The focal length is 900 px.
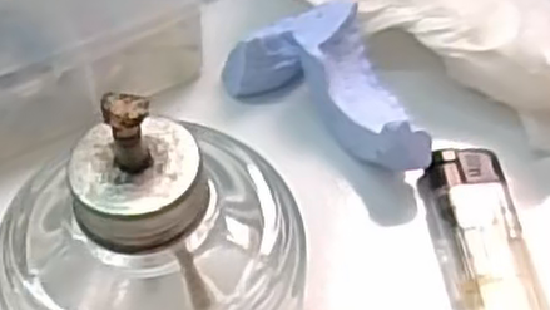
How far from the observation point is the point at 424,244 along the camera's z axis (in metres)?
0.258

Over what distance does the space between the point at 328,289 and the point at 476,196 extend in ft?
0.168

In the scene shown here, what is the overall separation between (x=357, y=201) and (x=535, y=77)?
6.5 centimetres

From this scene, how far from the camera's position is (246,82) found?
11.25 inches

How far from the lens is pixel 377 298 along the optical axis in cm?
25.0

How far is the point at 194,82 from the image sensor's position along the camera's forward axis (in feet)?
0.974

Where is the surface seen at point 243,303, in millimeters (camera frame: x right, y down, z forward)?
(-8, 37, 224)

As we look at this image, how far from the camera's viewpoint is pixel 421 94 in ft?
0.959

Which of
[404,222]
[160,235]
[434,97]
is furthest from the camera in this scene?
[434,97]

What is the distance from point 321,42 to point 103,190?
0.108 m

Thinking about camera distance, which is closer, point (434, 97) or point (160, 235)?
point (160, 235)

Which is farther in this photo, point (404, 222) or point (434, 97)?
point (434, 97)

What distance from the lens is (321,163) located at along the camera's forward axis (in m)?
0.276

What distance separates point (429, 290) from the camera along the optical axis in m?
0.250

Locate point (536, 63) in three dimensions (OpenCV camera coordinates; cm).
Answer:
(7.7, -2.7, 26.8)

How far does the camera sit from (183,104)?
290 millimetres

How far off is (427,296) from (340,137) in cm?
5.7

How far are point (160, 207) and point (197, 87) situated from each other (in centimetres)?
11.4

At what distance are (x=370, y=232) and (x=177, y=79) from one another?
0.083 m

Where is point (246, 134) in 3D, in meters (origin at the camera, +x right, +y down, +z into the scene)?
(-0.009, -0.006, 0.284)

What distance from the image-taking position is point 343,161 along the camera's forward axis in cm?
27.6

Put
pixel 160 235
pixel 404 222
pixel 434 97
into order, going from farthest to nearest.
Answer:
pixel 434 97, pixel 404 222, pixel 160 235
